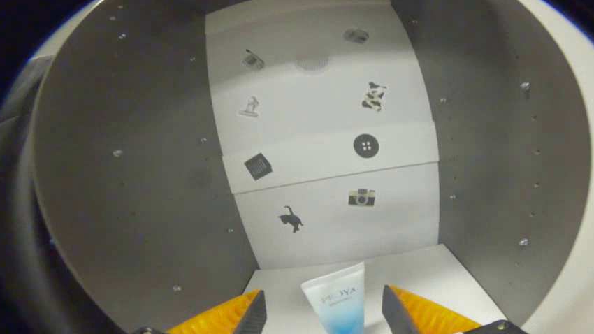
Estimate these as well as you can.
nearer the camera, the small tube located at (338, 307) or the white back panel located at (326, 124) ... the small tube
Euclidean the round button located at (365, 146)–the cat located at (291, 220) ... 0.18m
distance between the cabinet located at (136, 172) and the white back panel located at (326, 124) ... 0.27m
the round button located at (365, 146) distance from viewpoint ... 0.34m
